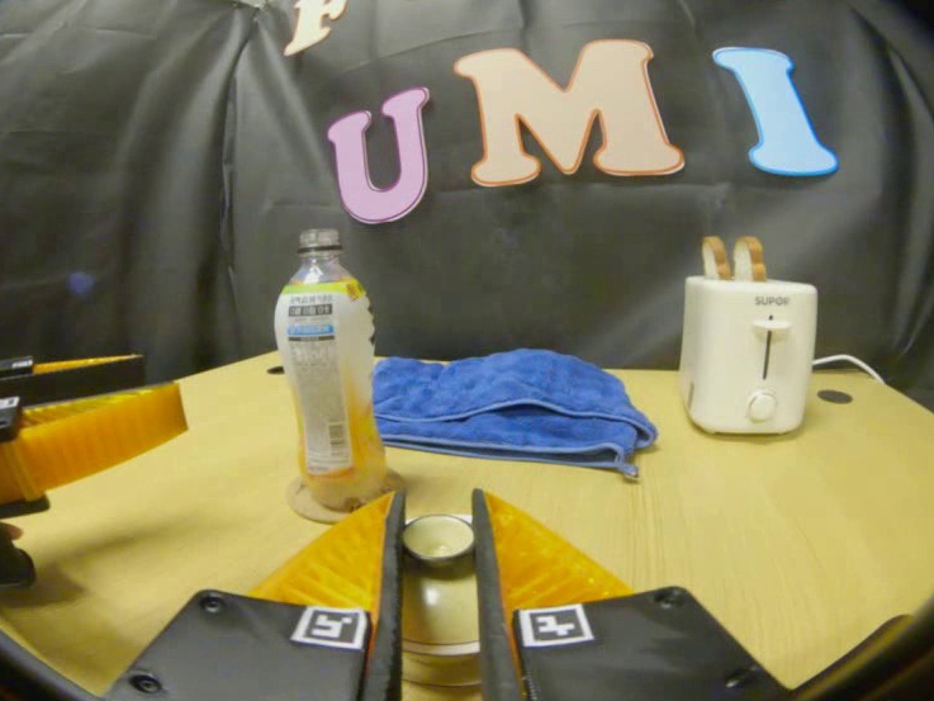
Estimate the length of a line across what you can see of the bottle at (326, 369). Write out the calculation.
Physical size ≈ 5.4 cm
Edges: (286, 373), (373, 366)
Apparent size = sqrt((373 - 286)^2 + (373 - 366)^2) = 87 px
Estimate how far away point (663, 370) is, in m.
0.605
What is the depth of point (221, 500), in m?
0.265
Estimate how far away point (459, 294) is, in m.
0.758
